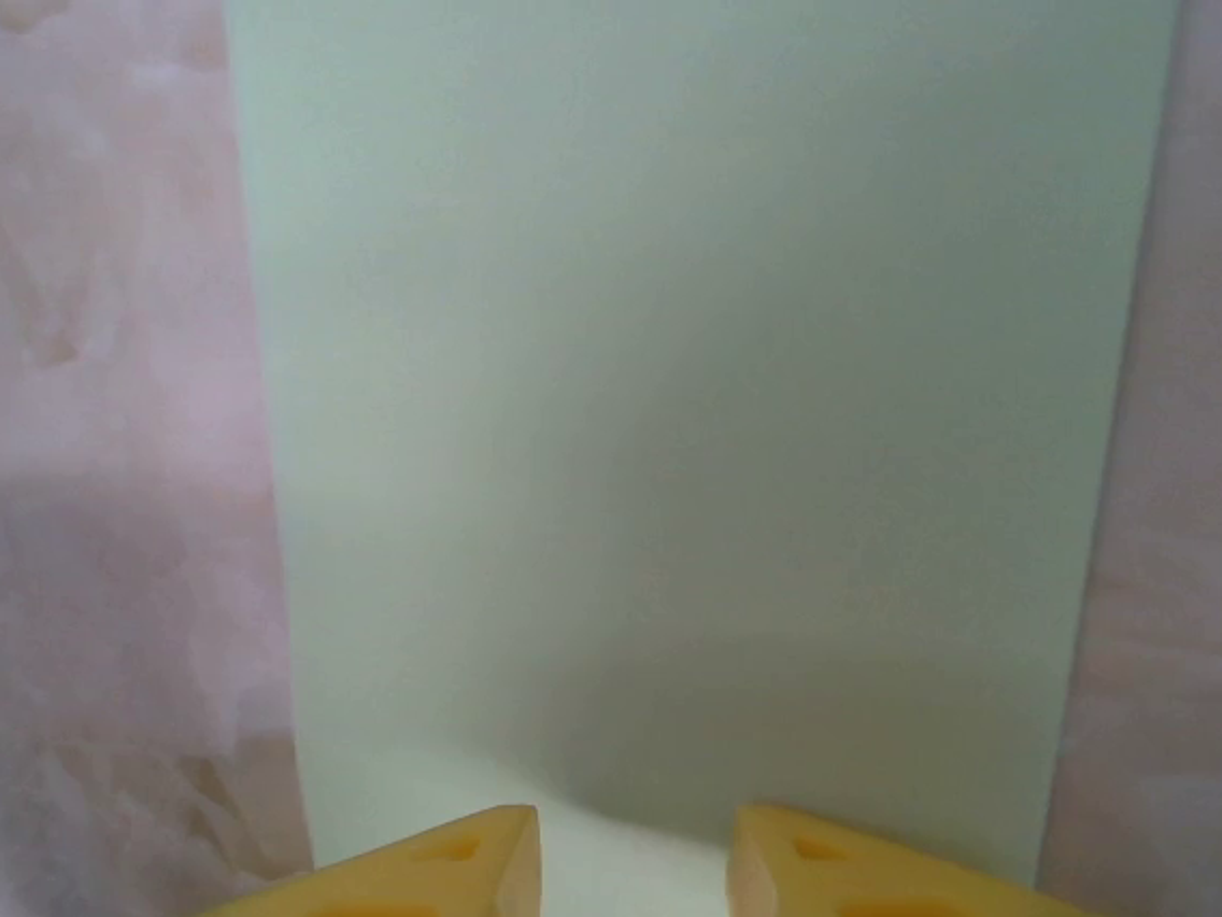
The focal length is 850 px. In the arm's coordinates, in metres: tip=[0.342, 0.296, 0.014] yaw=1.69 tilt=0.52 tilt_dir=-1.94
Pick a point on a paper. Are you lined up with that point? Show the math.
Paper: pixel (693, 323)
Where the gripper would land: (653, 830)
Gap right in the picture ≈ 0.005 m
Gap up in the picture ≈ 0.057 m
Picture right, in the arm's axes = (cos(yaw), sin(yaw)) = (cos(1.69), sin(1.69)) = (-0.119, 0.993)
Picture up, in the arm's axes = (-sin(yaw), cos(yaw)) = (-0.993, -0.119)
Move = gap right * picture right + gap up * picture up = 0.005 * (-0.119, 0.993) + 0.057 * (-0.993, -0.119) = (-0.057, -0.002) m
New position = tip + move = (0.342, 0.296) + (-0.057, -0.002) = (0.285, 0.294) m
Length of the move = sqrt((-0.057)^2 + (-0.002)^2) = 0.057 m
Lined up (within 0.02 m)? 0.057 >= 0.02, so no
